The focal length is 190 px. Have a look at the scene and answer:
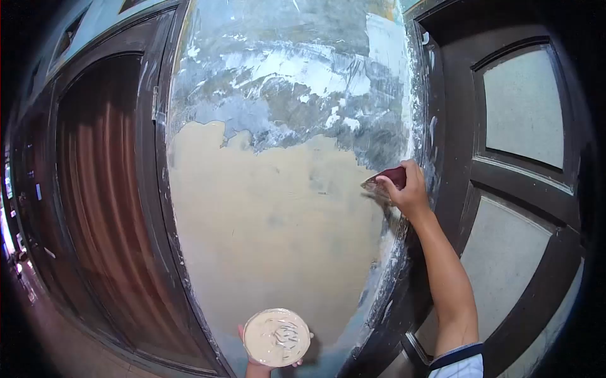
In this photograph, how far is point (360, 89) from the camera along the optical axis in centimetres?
37.5

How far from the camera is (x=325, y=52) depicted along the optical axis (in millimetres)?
342

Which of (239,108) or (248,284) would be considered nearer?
(239,108)

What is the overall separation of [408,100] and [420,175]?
0.205 m

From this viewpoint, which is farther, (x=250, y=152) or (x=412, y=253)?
(x=412, y=253)

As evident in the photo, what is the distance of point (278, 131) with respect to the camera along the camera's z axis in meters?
0.383

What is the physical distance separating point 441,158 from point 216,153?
0.538m

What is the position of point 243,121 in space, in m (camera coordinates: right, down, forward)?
(-0.106, -0.144, 0.368)

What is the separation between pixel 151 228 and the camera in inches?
16.50

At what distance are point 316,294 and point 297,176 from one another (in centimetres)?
35.3

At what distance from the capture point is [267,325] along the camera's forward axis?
0.383 m

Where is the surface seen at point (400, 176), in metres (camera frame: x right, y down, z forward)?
(0.221, -0.033, 0.368)

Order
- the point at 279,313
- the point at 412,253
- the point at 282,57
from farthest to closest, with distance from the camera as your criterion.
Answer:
the point at 412,253 > the point at 279,313 > the point at 282,57

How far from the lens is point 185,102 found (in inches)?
13.28

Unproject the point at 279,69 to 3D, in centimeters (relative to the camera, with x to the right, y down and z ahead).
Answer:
(-3.4, -25.6, 34.4)

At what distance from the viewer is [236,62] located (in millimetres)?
329

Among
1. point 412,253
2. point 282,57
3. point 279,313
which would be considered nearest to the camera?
point 282,57

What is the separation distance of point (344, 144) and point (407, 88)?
242 millimetres

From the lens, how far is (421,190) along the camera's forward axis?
13.26 inches

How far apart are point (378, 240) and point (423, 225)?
17.0 cm

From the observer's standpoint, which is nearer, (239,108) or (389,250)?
(239,108)

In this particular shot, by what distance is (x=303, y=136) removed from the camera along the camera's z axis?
391 millimetres

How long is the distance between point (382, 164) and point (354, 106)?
0.494ft
